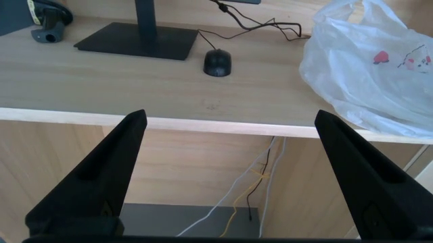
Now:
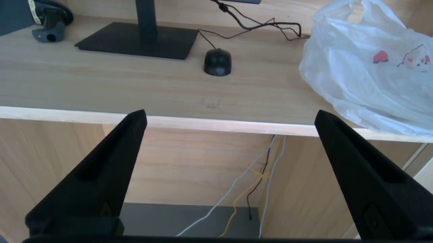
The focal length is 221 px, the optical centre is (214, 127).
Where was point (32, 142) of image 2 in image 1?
[32, 143]
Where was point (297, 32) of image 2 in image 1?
[297, 32]
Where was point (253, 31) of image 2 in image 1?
[253, 31]
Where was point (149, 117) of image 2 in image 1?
[149, 118]
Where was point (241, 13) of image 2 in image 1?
[241, 14]
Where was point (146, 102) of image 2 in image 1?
[146, 103]
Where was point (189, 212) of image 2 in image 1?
[189, 212]
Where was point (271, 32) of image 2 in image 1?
[271, 32]
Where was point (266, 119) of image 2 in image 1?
[266, 120]
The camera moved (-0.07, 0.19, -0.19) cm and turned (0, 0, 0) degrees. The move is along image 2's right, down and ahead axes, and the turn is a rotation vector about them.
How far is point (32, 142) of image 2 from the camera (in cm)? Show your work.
Same point in image 1: (32, 143)
Lens distortion: small
With the camera's turn undone = (32, 143) rotated by (0, 0, 0) degrees = (32, 143)
Shift in y = 143 − 142 = 1 px, too small to triangulate
Depth by eye ≈ 53.4 cm
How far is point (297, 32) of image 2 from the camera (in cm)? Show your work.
Same point in image 1: (297, 32)
Lens distortion: small
With the camera's turn undone = (297, 32) rotated by (0, 0, 0) degrees = (297, 32)
Shift in x = 297 − 297 = 0 px, too small to triangulate
Depth by eye ≈ 62.3 cm
